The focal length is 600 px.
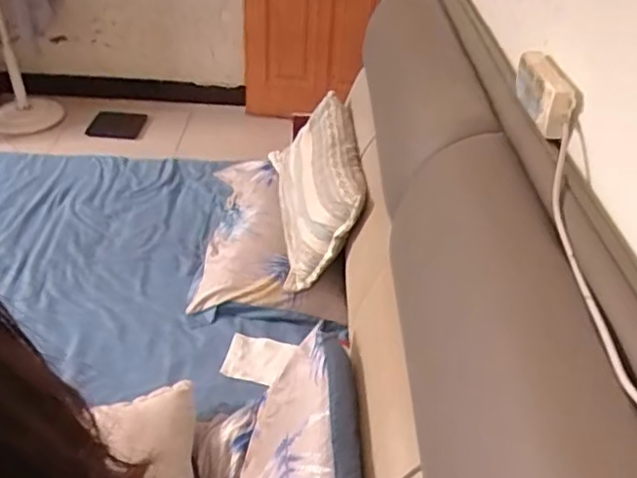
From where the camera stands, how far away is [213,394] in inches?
51.97

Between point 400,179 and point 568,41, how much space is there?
72.7 cm

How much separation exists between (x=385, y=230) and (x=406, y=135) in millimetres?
583

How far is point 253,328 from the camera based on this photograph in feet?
5.009

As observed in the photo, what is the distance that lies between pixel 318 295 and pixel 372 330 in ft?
0.622

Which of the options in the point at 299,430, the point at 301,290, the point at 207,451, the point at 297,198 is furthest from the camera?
the point at 297,198

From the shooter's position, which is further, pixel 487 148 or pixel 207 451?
pixel 207 451

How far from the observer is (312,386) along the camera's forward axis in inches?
41.98

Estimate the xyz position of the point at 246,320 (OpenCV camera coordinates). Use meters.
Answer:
(-0.182, 0.205, 1.526)

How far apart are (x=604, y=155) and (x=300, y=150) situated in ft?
2.815

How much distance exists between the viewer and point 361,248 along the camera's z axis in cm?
142.5

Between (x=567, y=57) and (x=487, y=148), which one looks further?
(x=567, y=57)

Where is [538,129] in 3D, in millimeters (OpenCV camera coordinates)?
(336, -167, 923)

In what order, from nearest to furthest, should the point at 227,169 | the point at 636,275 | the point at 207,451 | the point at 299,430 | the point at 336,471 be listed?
the point at 636,275 → the point at 336,471 → the point at 299,430 → the point at 207,451 → the point at 227,169

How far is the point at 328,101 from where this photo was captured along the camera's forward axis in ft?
6.135

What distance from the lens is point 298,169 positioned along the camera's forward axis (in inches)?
71.51

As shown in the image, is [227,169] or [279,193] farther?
[227,169]

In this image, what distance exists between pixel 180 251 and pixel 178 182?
17.21 inches

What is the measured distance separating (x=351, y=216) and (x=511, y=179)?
1.515 ft

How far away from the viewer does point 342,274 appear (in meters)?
1.510

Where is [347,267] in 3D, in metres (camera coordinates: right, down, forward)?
(0.071, 0.070, 1.464)

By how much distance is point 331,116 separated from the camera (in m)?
1.851

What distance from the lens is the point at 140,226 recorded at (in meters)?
1.843
